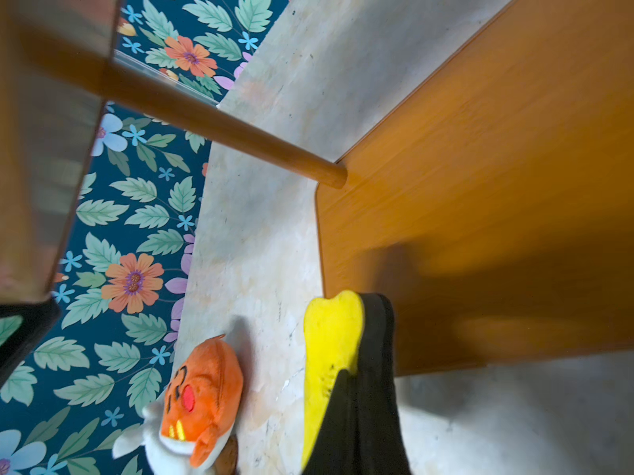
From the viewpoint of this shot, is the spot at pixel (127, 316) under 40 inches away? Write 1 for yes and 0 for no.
1
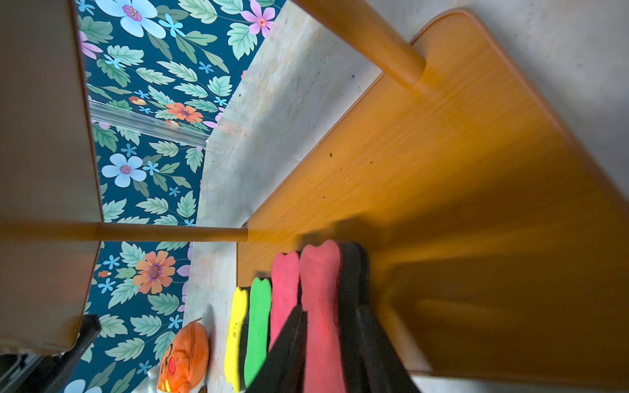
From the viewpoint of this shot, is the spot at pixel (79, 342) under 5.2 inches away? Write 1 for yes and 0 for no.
0
